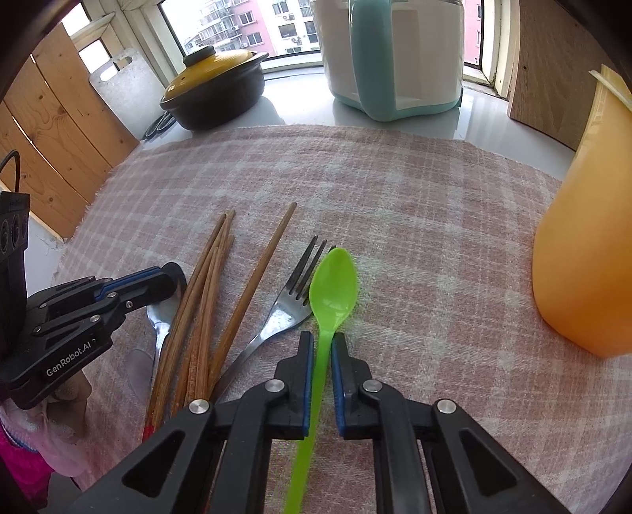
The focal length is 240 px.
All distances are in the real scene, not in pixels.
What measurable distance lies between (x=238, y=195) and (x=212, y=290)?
9.3cm

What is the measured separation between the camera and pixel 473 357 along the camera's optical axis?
0.110 metres

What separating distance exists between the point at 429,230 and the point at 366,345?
85mm

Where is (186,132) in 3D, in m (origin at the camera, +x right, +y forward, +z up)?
(-0.218, 0.309, 0.236)

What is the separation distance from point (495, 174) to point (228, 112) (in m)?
0.334

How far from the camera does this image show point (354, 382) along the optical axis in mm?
82

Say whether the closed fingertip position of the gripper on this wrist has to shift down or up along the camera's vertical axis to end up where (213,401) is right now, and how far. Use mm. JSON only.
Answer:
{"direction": "down", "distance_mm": 41}

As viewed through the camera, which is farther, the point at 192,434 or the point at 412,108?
the point at 412,108

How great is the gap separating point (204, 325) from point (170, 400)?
0.214 feet

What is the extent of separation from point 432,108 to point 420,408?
26.8 centimetres

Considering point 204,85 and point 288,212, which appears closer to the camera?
point 288,212

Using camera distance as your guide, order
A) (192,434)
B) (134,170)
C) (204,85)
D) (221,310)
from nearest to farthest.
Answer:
(192,434) < (221,310) < (204,85) < (134,170)

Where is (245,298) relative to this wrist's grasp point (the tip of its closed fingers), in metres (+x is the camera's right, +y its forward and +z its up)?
(-0.044, 0.011, 0.022)

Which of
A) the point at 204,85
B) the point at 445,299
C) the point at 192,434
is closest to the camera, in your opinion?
the point at 192,434

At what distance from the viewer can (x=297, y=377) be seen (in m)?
0.086

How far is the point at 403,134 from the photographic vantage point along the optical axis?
194 millimetres

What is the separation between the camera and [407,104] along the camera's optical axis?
0.184 metres

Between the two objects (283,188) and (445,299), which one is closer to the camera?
(445,299)

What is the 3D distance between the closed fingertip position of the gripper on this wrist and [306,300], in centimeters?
2.7

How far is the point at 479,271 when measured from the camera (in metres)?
0.128

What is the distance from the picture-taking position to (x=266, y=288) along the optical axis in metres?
0.153

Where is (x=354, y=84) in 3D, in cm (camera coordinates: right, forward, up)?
(3.7, 18.8, 19.3)

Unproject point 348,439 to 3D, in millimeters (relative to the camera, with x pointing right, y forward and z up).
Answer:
(10, 66, -54)

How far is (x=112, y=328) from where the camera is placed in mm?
96

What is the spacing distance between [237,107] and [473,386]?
1.290ft

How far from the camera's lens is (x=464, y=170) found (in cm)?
16.3

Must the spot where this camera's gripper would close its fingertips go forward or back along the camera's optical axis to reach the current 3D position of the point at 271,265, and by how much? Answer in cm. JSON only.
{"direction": "forward", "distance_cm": 3.1}
